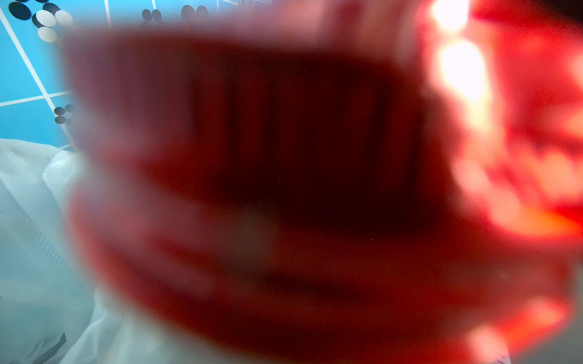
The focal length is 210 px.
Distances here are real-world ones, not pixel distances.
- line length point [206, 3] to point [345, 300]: 74 centimeters
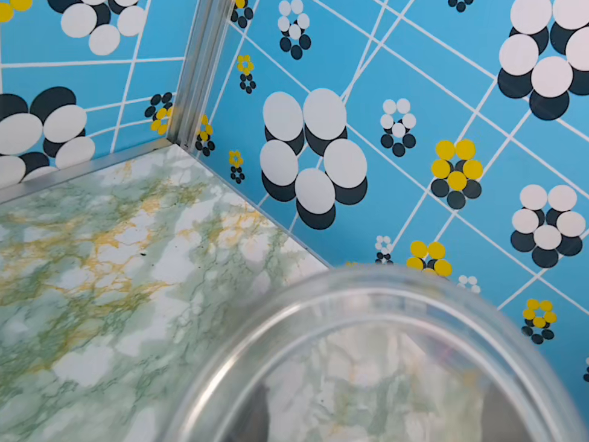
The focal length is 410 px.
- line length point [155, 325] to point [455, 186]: 43 centimeters
